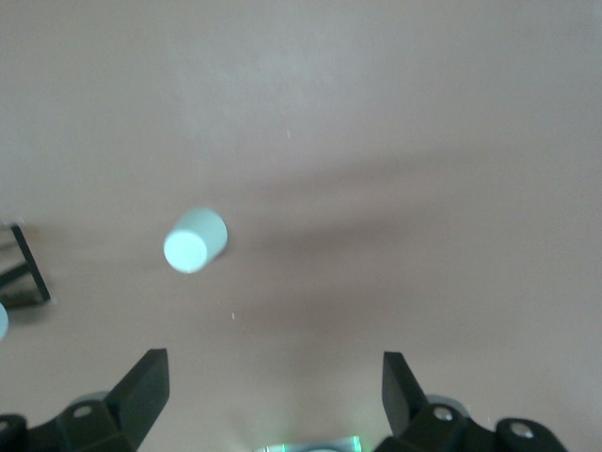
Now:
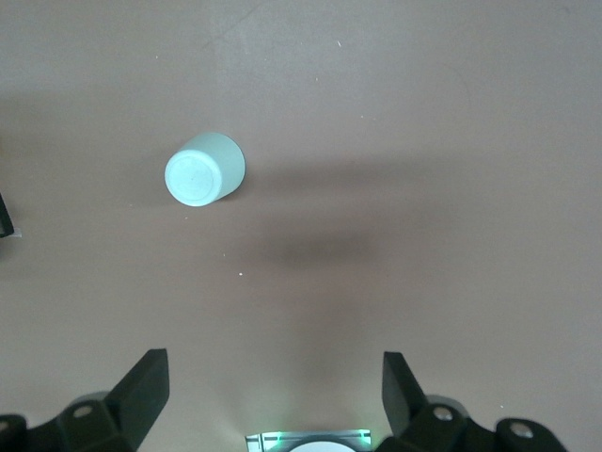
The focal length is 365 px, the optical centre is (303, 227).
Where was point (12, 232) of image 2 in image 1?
[49, 298]
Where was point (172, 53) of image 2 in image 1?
[161, 152]
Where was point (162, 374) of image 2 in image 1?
on the gripper
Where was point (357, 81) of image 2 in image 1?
[306, 158]
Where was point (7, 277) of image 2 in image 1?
[46, 334]
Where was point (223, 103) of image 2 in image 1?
[204, 185]
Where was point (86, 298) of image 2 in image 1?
[110, 345]
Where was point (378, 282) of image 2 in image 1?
[346, 310]
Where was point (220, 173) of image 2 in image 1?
[205, 245]
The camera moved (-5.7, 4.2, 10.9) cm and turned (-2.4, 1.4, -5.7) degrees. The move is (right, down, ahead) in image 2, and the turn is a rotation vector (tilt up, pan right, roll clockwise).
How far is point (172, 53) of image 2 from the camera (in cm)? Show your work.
Match in image 1: (161, 152)
Lens distortion: small
Without the rotation = (161, 152) rotated by (2.4, -1.4, 5.7) degrees = (158, 121)
Disparity in y = 121 - 53 = 68 px
Pixels from centre = 121 - 227 = -106 px
Depth = (focal length * move down - pixels from centre * move ahead) / disparity = (365 * 4.2 - (-106) * 10.9) / 68 = (1533 - (-1155.4)) / 68 = 2688.4 / 68 = 39.5 cm
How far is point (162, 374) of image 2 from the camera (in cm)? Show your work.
Match in image 1: it moves with the camera, so can't triangulate
Depth by eye: about 14.4 cm
